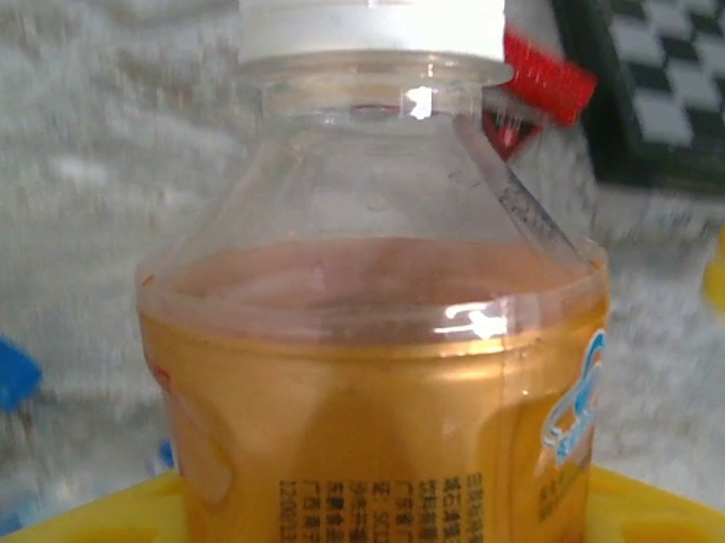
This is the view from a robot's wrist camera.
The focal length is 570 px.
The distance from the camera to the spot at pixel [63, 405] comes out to 277 mm.
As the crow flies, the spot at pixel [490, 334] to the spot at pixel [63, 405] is 282 mm.
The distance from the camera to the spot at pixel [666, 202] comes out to 435 mm.
